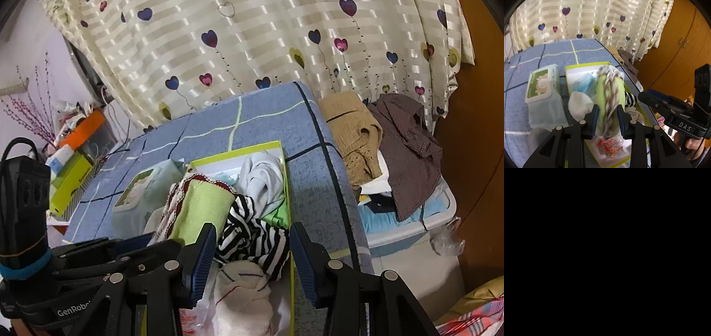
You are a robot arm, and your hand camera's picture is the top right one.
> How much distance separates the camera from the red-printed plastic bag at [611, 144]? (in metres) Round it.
around 0.12 metres
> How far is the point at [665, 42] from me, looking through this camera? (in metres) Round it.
around 0.57 metres
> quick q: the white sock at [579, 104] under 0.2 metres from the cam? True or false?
true
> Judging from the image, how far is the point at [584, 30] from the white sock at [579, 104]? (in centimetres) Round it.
around 55 centimetres
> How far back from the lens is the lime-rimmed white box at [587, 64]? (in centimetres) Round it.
around 25 centimetres
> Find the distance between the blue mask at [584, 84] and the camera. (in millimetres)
around 177 millimetres
